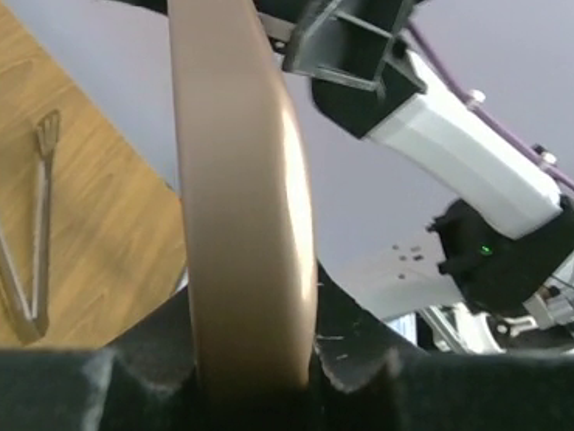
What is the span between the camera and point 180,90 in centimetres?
6.1

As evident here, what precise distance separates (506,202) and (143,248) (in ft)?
1.494

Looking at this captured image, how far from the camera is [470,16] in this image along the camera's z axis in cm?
73.9

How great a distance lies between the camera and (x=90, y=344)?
62.3 centimetres

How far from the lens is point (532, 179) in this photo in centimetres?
46.7

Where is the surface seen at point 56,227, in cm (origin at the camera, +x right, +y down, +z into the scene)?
(-25.2, 1.2, 65.6)

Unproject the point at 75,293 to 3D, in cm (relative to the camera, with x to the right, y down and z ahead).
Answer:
(-22.3, 8.2, 63.6)

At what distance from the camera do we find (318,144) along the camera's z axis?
868 mm

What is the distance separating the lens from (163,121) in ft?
2.880

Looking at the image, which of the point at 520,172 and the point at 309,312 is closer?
the point at 309,312

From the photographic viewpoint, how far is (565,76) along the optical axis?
2.515 ft

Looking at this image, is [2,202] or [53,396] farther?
[2,202]

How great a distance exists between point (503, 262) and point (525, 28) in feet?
1.215

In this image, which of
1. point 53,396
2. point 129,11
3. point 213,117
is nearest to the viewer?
point 53,396

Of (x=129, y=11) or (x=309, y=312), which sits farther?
(x=129, y=11)

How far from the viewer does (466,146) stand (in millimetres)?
435

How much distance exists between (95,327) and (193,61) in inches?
24.40

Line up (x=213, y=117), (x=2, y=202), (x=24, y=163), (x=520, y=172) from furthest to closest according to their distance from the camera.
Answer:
(x=24, y=163), (x=2, y=202), (x=520, y=172), (x=213, y=117)

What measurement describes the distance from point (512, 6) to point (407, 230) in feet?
1.162

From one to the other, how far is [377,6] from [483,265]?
0.335 metres

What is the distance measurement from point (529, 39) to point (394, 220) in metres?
0.319

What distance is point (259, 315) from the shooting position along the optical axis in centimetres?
6.0

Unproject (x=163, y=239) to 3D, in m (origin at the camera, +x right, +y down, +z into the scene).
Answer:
(-0.164, 0.031, 0.802)
